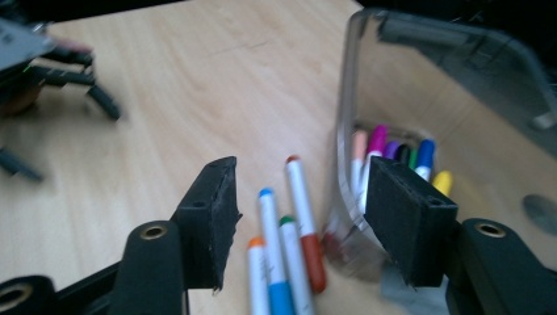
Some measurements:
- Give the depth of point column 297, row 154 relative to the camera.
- I'd say 0.324 m.
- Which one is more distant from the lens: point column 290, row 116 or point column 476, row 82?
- Farther: point column 290, row 116
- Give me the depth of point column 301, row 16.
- Point column 301, row 16 sits about 0.490 m away.
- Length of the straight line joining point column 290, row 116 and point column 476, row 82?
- roughly 0.199 m
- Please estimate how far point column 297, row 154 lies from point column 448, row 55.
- I'd say 0.183 m.
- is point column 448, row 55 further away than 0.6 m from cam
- no
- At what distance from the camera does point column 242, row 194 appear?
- 0.288 m, roughly.
